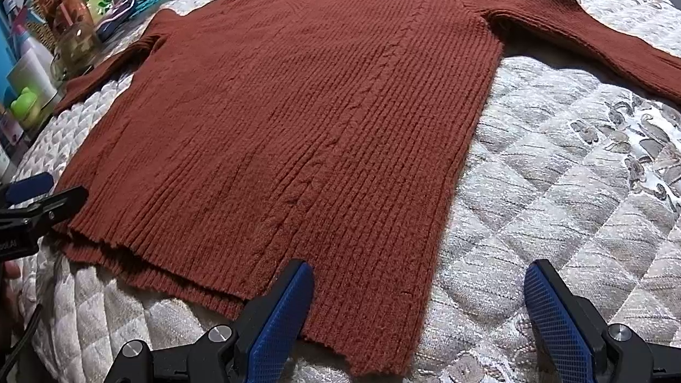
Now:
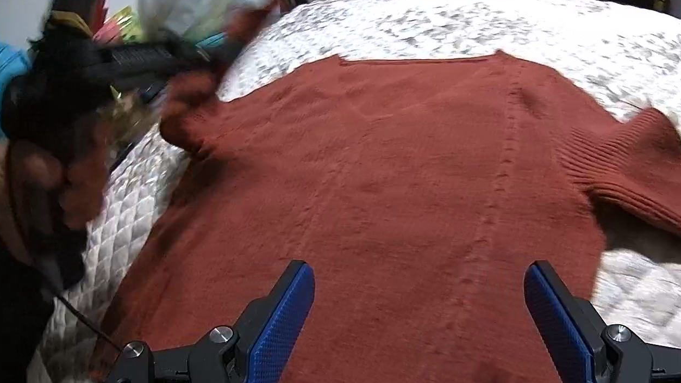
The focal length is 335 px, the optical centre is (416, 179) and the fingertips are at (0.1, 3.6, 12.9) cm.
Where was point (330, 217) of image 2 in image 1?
[274, 49]
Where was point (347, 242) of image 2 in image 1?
[286, 58]
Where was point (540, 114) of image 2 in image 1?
out of view
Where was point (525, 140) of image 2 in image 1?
out of view
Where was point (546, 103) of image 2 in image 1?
out of view
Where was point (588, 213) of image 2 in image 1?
[486, 28]
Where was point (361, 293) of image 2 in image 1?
[296, 82]
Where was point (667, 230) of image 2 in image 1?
[563, 46]
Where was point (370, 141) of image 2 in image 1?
[309, 10]
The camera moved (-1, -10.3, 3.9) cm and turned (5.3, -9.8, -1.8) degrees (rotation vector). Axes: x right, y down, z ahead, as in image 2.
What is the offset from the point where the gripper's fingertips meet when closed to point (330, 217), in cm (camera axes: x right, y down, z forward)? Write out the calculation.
Same point in image 1: (274, 49)
Lens distortion: too large to triangulate
Depth by eye ≈ 20.7 cm
Right of the camera ≈ -5.5 cm
Down from the camera ≈ 2.4 cm
Offset = (right, down, depth) − fingertips = (-5.5, 2.4, 20.7) − (0.1, 3.6, 12.9) = (-5.6, -1.2, 7.8) cm
Between the fingers? no
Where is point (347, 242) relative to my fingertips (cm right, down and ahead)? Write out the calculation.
Same point in image 1: (286, 58)
Lens distortion: too large to triangulate
Depth by eye ≈ 19.1 cm
Right of the camera ≈ -4.1 cm
Down from the camera ≈ 3.7 cm
Offset = (right, down, depth) − fingertips = (-4.1, 3.7, 19.1) − (0.1, 3.6, 12.9) = (-4.2, 0.1, 6.2) cm
Between the fingers? no
